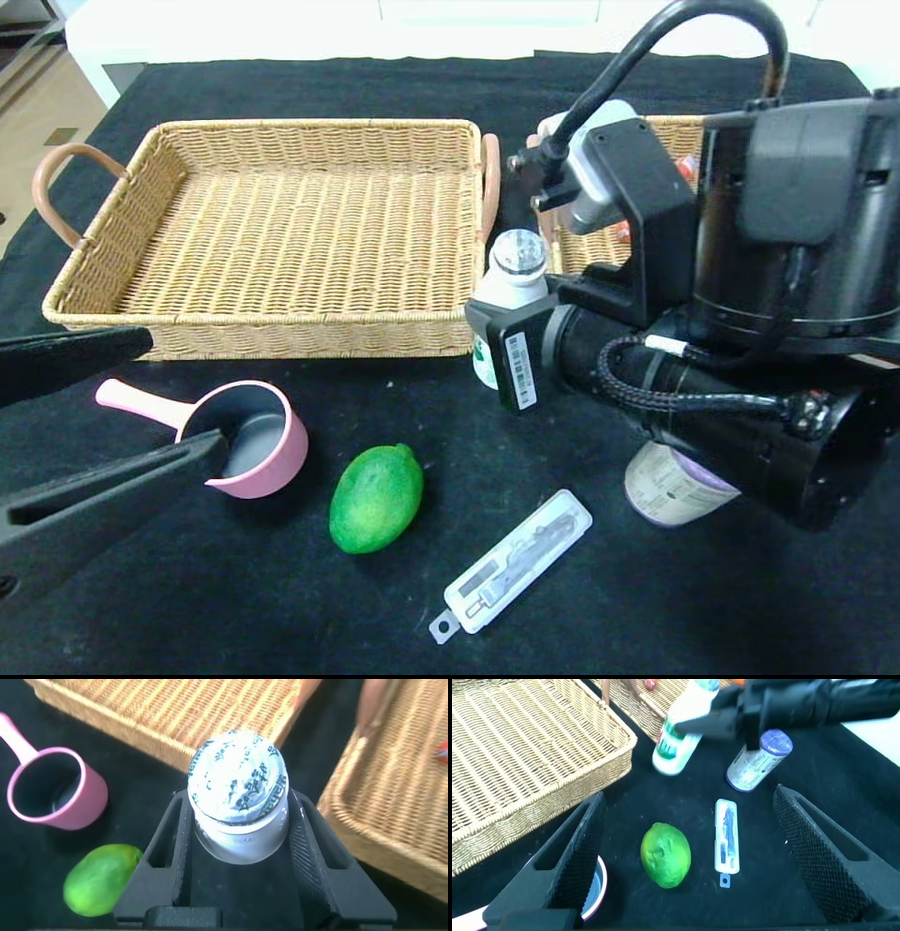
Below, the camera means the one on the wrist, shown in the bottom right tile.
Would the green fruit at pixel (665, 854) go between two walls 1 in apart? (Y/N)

N.

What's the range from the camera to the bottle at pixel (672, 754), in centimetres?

Depth: 30.4 cm.

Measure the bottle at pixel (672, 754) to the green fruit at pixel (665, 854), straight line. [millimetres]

131 mm

